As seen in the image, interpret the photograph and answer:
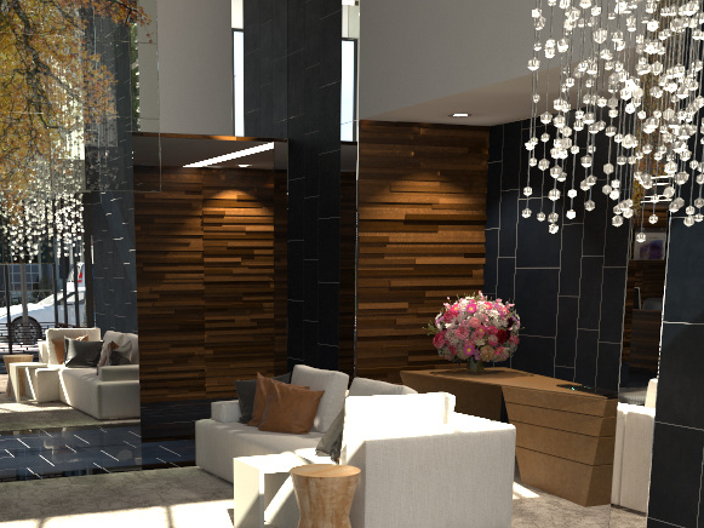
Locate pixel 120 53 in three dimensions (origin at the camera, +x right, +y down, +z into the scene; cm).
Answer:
(-183, -162, 864)

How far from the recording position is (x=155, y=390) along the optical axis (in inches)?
500

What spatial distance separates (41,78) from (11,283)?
181cm

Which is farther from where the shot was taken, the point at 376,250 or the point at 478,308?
the point at 376,250

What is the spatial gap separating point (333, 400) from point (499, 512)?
1767mm

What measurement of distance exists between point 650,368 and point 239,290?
775 cm

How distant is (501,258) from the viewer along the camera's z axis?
376 inches

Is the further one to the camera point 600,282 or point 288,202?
point 288,202

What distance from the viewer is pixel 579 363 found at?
8.59 m

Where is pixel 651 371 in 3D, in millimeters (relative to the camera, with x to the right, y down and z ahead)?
(1690, 619, 6132)

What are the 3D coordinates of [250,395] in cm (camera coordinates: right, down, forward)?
(-78, 99, 803)

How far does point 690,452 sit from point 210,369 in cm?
808

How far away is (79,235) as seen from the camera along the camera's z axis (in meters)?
9.37

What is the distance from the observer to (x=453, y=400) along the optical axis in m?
6.37

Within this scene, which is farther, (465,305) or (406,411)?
(465,305)

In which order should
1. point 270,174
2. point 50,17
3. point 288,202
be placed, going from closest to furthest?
point 50,17
point 288,202
point 270,174

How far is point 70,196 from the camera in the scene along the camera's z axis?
368 inches

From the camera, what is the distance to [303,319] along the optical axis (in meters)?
10.0

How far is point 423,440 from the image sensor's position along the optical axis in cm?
600

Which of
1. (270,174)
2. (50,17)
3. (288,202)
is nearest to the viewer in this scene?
(50,17)

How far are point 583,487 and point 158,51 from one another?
5.37 meters

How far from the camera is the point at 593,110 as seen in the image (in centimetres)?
862

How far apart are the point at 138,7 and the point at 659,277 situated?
475cm
